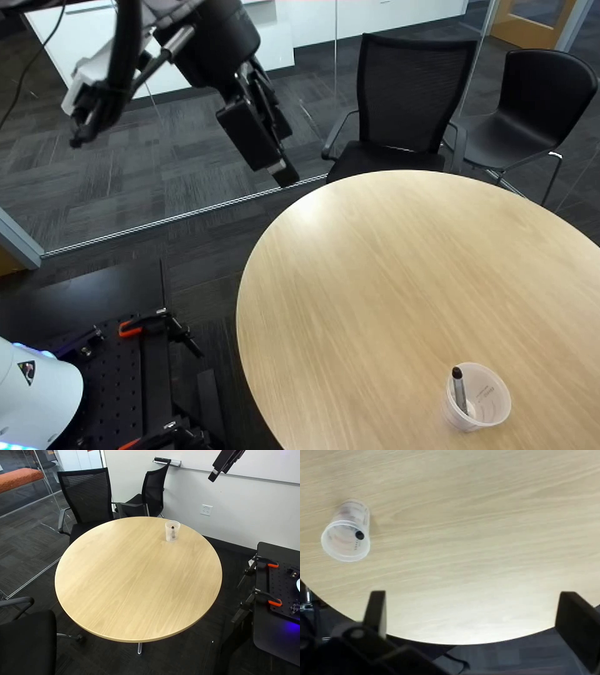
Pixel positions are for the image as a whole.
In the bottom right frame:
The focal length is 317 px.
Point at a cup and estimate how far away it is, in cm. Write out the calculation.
Location: (339, 547)
Endpoints: (345, 501), (345, 561)
Size in pixels = 561 - 501 = 60 px
Actual size ≈ 12.9 cm
Depth = focal length * actual size / size in pixels = 317 * 12.9 / 60 = 68.2 cm
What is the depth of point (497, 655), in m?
2.27
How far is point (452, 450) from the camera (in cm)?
59.2
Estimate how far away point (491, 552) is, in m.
0.76
